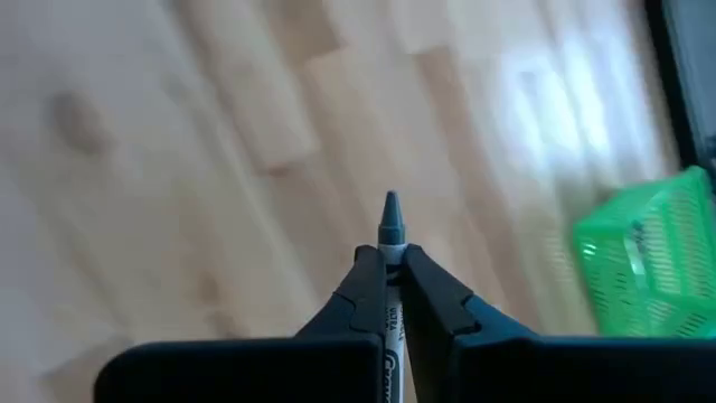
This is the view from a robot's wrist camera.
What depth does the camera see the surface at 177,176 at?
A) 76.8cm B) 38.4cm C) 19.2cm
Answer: C
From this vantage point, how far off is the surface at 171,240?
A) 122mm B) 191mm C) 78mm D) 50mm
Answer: B
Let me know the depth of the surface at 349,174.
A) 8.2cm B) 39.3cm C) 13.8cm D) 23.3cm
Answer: D
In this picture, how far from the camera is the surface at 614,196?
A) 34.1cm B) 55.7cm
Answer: A
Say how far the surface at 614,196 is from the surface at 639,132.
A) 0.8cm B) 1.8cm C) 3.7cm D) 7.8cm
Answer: D
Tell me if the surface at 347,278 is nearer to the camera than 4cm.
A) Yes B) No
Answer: B
